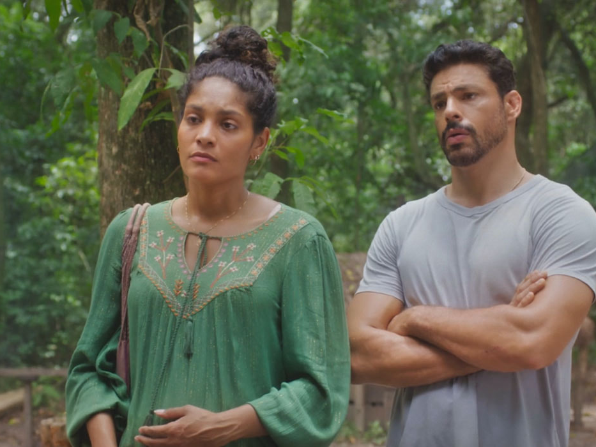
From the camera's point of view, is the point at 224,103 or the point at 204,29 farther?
the point at 204,29

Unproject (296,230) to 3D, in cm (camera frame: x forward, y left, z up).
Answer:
(187, 0, -2)

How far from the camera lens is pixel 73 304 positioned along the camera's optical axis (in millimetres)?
9381

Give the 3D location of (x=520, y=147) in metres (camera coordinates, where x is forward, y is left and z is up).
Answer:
(9.22, -2.77, 0.94)

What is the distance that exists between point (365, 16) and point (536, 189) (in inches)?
295

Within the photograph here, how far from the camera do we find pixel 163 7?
279 centimetres

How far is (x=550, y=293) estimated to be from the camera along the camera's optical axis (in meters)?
1.97

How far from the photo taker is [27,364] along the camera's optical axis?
390 inches

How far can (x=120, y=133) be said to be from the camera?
2.77 metres

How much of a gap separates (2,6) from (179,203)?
1045 cm

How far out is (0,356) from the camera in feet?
31.7

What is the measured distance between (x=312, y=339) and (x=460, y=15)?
9.12 meters

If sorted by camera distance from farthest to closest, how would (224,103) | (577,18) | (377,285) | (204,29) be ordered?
(204,29) > (577,18) > (377,285) > (224,103)

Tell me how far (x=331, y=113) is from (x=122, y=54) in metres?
0.82

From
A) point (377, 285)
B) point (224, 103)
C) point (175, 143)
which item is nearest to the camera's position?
point (224, 103)

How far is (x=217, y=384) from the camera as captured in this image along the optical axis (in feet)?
5.82

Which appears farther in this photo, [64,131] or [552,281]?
[64,131]

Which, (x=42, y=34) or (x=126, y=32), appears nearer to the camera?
(x=126, y=32)

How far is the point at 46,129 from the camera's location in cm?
1039

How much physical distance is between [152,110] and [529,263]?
4.53ft

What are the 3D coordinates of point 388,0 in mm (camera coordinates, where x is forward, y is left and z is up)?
(9533, -1156, 2865)

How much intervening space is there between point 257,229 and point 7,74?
10132 millimetres

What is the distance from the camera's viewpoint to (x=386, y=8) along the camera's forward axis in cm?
939
